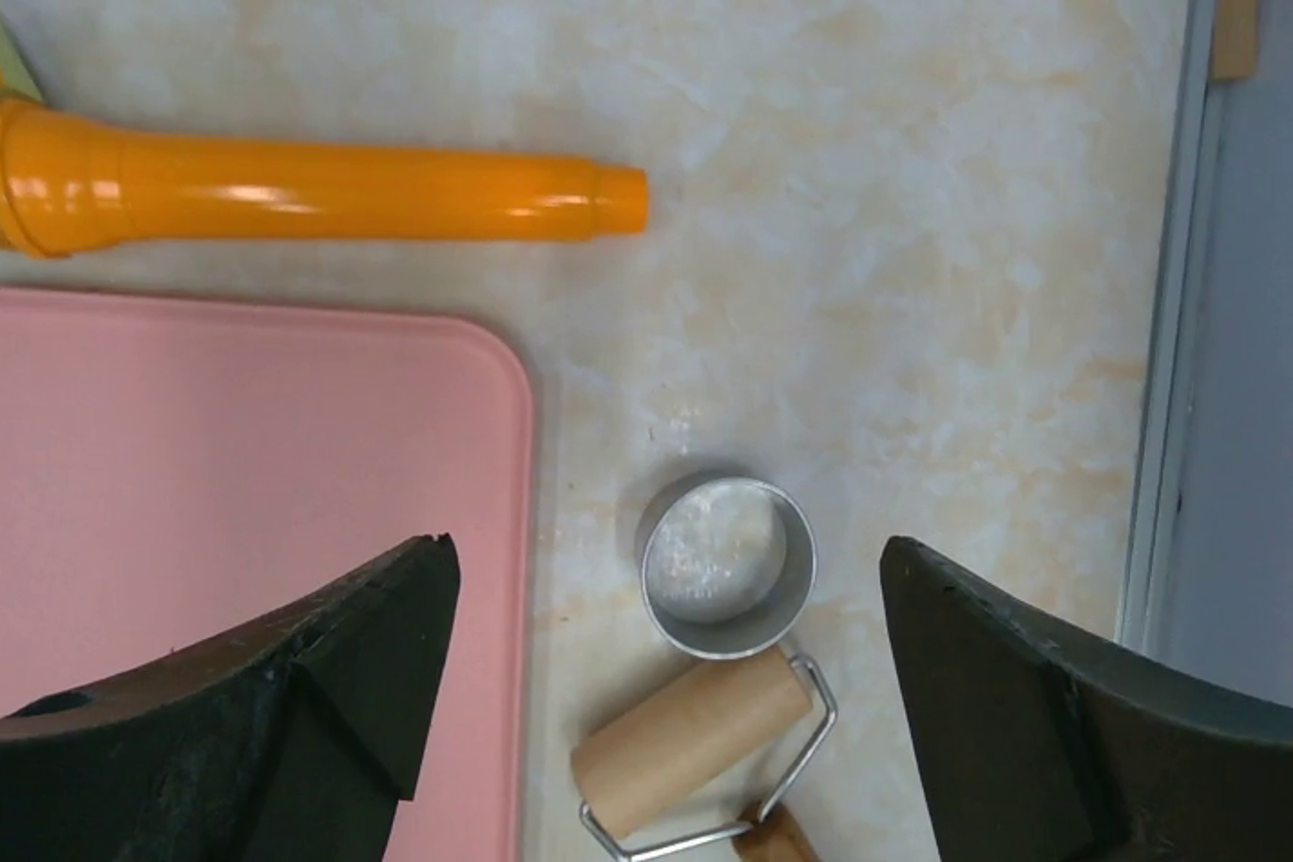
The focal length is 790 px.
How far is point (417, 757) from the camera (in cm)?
12.8
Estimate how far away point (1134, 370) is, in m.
0.361
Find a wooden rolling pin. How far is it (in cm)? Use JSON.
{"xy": [728, 707], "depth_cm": 30.6}
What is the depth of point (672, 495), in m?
0.322
